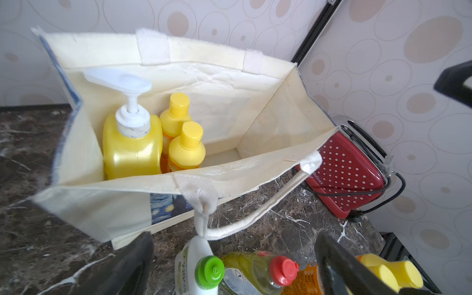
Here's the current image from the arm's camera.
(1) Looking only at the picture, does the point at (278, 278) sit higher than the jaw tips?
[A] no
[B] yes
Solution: [A] no
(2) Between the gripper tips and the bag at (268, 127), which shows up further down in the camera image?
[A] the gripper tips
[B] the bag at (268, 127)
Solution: [A] the gripper tips
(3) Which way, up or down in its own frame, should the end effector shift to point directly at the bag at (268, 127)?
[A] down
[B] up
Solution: [A] down
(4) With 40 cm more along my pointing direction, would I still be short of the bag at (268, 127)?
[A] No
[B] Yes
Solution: [A] No
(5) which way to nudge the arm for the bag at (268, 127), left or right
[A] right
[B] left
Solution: [A] right
